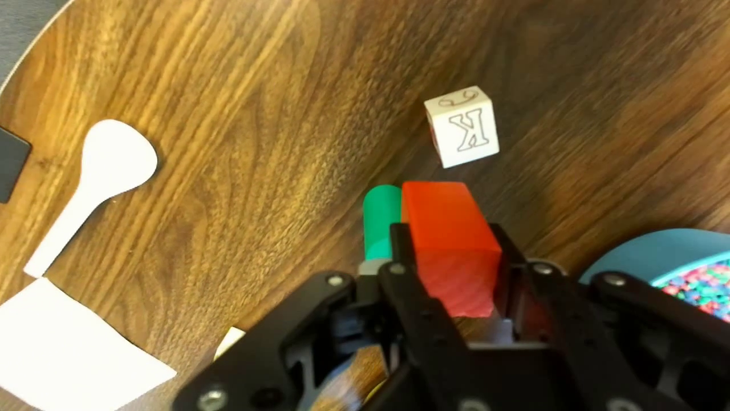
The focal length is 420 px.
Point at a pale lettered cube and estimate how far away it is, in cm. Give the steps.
Location: (464, 128)
Edges: (453, 92), (474, 160)
Size in the image = √((474 − 453)² + (160 − 92)²) = 71 px
Physical size ≈ 3.9 cm
Distance = focal length × physical size / size in the image = 420 × 3.9 / 71 = 23.1 cm
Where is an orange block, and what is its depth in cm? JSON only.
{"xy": [454, 222], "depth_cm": 15.4}
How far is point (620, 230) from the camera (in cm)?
28.1
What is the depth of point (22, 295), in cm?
29.6
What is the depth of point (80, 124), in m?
0.24
